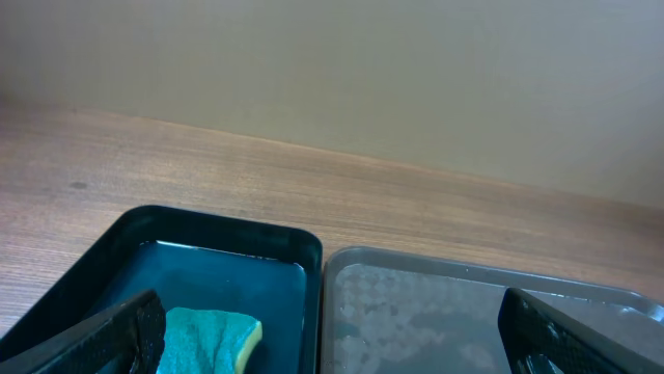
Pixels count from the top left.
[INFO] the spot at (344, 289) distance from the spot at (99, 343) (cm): 28
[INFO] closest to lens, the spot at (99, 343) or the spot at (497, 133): spot at (99, 343)
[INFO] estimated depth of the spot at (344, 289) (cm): 33
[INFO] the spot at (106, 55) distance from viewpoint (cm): 52
